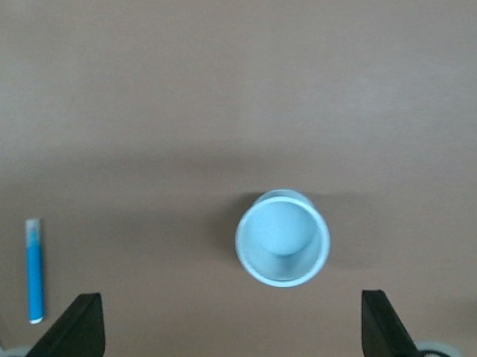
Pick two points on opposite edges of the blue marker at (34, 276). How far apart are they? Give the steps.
Real size ≈ 13.2 cm
Opposite edges: (32, 218), (36, 323)
Apparent size = sqrt((36 - 32)^2 + (323 - 218)^2) = 105 px
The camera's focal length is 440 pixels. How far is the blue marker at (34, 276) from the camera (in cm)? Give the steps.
Depth = focal length * real size / apparent size = 440 * 13.2 / 105 = 55.3 cm
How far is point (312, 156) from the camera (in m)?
0.521
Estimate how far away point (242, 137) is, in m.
0.528
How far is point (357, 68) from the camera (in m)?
0.513
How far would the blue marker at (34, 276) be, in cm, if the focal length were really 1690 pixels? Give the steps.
Depth = focal length * real size / apparent size = 1690 * 13.2 / 105 = 212.5 cm
